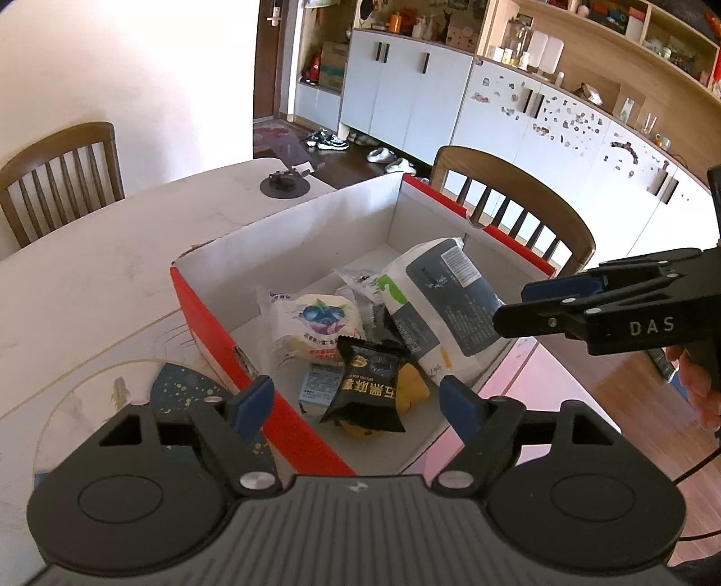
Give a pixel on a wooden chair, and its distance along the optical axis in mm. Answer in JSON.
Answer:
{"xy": [518, 199], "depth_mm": 702}

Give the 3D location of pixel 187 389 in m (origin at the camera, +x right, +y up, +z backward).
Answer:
(-0.154, -0.081, -0.270)

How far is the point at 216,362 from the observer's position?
247 millimetres

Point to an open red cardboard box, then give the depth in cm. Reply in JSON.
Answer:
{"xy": [289, 419], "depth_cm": 17.1}

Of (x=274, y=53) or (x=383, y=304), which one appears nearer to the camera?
(x=383, y=304)

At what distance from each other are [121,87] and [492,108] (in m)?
1.760

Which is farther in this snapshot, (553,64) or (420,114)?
(420,114)

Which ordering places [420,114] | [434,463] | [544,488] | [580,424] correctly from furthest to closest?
[420,114] → [434,463] → [580,424] → [544,488]

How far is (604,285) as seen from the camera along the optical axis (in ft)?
0.586

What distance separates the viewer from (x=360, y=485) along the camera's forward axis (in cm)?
5.9

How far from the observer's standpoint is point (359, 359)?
22.8 cm

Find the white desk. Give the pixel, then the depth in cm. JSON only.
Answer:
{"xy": [90, 280], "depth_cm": 32.9}

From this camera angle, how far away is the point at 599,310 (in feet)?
0.389

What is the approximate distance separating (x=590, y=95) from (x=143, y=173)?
2.083 meters

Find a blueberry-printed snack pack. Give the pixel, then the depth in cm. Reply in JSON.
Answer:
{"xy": [316, 325], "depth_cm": 24.8}

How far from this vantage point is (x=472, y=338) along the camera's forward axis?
258mm

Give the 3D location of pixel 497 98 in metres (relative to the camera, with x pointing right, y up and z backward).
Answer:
(0.767, 1.106, -1.497)

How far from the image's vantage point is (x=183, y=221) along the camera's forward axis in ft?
1.404

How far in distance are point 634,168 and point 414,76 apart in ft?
4.625

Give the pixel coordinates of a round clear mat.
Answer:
(95, 397)

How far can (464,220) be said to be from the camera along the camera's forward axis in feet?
1.123

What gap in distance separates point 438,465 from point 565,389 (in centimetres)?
19.2

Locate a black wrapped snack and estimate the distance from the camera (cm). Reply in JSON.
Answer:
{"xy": [370, 388], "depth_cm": 21.4}
